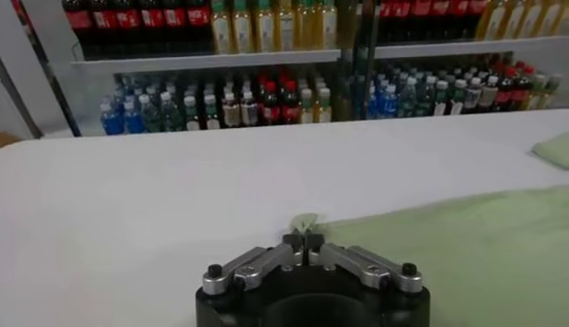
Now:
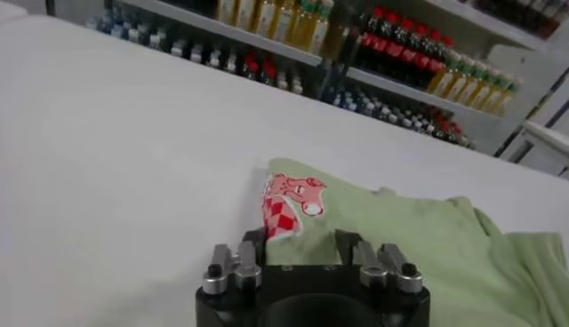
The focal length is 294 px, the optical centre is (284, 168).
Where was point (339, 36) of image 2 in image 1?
[352, 19]
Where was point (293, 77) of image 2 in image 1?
[316, 80]
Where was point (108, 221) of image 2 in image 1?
out of view
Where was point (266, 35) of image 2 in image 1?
[272, 49]
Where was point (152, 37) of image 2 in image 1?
[162, 95]
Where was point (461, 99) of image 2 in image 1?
[524, 31]
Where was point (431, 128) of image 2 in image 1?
[493, 79]
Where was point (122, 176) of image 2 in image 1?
out of view
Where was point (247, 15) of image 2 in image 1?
[246, 36]
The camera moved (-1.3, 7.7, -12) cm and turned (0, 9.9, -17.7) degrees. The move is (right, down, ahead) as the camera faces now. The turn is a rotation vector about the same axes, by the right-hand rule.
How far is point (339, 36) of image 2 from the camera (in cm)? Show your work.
Same point in image 1: (352, 19)
Lens distortion: small
Without the rotation = (352, 19) rotated by (0, -9.9, 17.7) degrees = (341, 44)
Parallax in y = 44 - 36 = 8 px, too small to triangulate
Depth: about 107.1 cm
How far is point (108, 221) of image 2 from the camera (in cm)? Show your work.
Same point in image 1: out of view, so can't triangulate
Depth: about 21.0 cm
